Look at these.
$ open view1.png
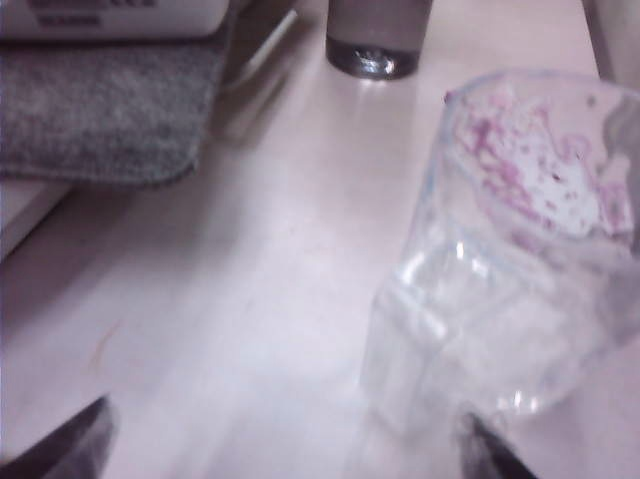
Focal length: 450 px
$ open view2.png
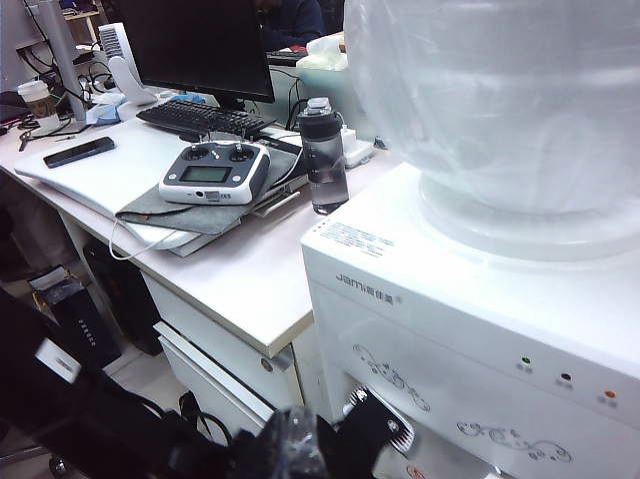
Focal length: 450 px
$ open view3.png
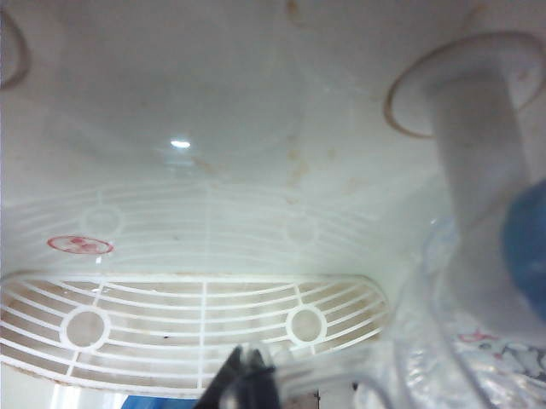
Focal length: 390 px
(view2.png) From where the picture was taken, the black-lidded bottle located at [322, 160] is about 78.8cm away.
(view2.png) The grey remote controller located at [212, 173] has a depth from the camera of 78.8cm.
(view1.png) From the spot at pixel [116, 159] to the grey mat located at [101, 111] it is 2.1cm.
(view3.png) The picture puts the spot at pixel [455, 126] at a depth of 8.2cm.
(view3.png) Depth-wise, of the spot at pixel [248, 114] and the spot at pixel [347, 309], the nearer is the spot at pixel [248, 114].
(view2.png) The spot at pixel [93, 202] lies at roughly 91.9cm from the camera.
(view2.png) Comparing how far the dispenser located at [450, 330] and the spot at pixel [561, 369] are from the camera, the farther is the dispenser located at [450, 330].
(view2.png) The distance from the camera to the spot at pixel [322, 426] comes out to 34.4cm.
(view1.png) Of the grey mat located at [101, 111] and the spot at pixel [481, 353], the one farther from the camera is the spot at pixel [481, 353].
